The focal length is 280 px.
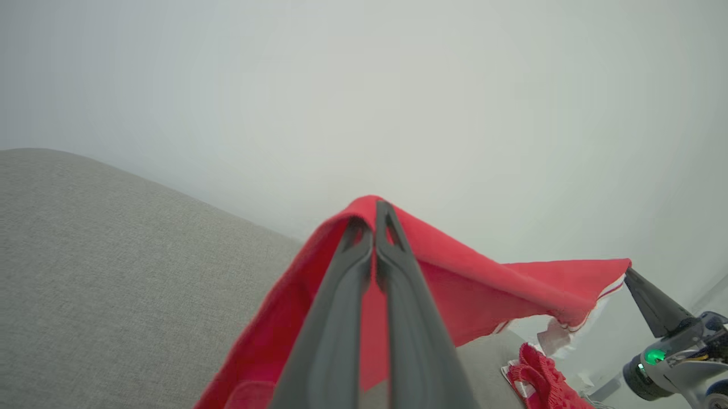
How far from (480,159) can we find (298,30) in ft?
1.502

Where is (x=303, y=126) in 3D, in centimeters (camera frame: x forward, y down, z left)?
(53.4, -13.5, 11.6)

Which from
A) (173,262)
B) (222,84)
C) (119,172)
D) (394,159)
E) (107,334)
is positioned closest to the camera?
(107,334)

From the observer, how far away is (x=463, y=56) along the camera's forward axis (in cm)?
52.5

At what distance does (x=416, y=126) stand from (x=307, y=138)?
22.2 centimetres

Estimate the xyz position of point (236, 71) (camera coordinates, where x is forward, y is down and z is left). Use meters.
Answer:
(0.474, -0.216, 0.221)

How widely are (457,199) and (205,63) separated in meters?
0.583

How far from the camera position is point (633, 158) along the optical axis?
0.685m

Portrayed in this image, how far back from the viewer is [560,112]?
60.5cm

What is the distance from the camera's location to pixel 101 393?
177 mm

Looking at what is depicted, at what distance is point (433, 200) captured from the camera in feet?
2.148

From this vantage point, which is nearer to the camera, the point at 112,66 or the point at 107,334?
the point at 107,334

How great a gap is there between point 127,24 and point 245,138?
0.807ft

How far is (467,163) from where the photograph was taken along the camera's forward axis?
62.9 cm

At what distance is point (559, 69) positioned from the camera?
563 millimetres

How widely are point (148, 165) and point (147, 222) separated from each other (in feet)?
0.830

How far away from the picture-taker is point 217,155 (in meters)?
0.527

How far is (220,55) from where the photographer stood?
0.459m

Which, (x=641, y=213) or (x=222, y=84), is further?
(x=641, y=213)

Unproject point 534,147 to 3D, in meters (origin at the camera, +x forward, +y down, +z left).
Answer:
(0.635, -0.113, -0.394)

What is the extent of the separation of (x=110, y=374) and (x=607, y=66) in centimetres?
90.5

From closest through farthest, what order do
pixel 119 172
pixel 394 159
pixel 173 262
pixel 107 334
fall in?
pixel 107 334 → pixel 173 262 → pixel 119 172 → pixel 394 159

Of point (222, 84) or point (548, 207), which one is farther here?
point (548, 207)
